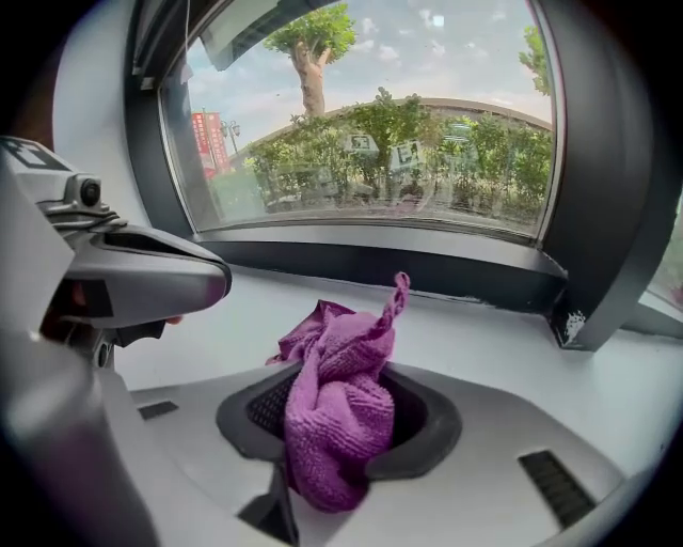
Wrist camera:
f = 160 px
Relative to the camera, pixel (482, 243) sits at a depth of 13.8 centimetres.
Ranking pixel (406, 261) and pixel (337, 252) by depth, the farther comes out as pixel (337, 252).
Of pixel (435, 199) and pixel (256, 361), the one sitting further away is pixel (435, 199).
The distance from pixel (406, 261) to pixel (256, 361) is 16.7 centimetres.
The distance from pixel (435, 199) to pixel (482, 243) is 7.9 centimetres.
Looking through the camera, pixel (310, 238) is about 18.9 centimetres away.
